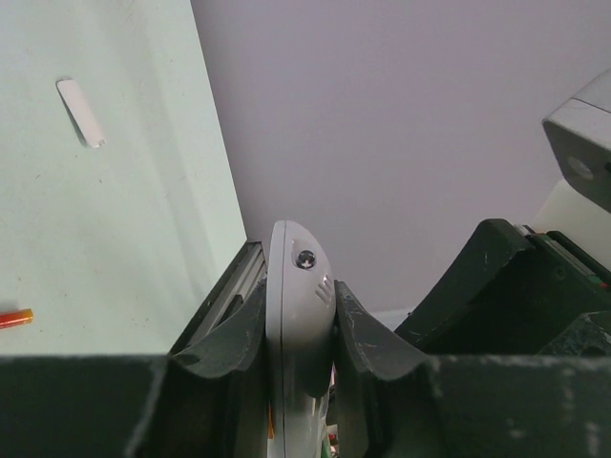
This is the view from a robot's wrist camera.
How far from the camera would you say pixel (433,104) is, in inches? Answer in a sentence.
Along the camera's viewing axis, pixel (433,104) is 28.2 inches out.
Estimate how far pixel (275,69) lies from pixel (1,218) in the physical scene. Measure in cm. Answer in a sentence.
Going straight from pixel (1,218) to pixel (275,69) covers 58.6 centimeters.
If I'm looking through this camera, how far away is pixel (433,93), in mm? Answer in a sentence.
Along the camera's viewing axis, pixel (433,93) is 711 millimeters out.
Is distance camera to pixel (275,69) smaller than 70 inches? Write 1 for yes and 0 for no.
1
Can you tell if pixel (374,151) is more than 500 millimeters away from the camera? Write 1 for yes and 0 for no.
1
